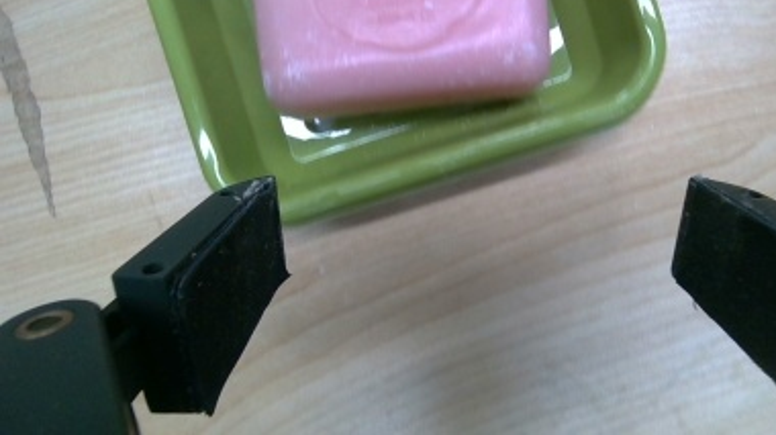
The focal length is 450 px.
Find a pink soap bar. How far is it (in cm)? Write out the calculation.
Position in the image: (401, 27)
Endpoints: (258, 30), (548, 30)
Size in the image = 548 - 258 = 290 px
Actual size ≈ 7.3 cm
Depth = focal length · actual size / size in the image = 450 · 7.3 / 290 = 11.3 cm
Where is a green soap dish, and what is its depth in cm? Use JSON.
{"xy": [456, 141], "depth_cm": 12.3}
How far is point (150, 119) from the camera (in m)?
0.153
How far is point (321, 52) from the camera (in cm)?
10.9
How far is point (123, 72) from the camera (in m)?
0.153
